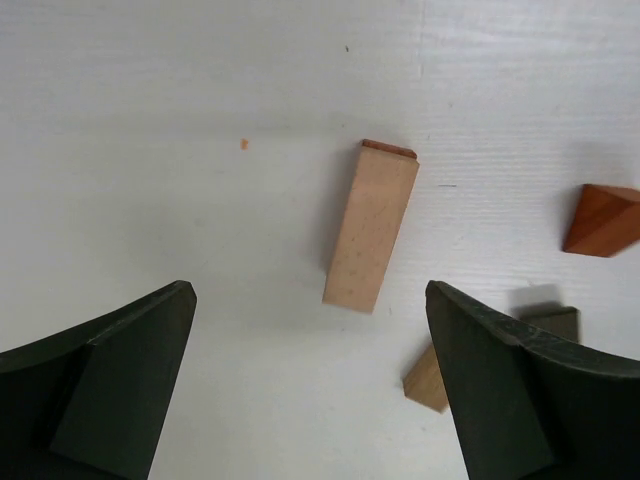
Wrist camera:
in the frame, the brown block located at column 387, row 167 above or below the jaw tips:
above
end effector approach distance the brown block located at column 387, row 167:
0.070 m
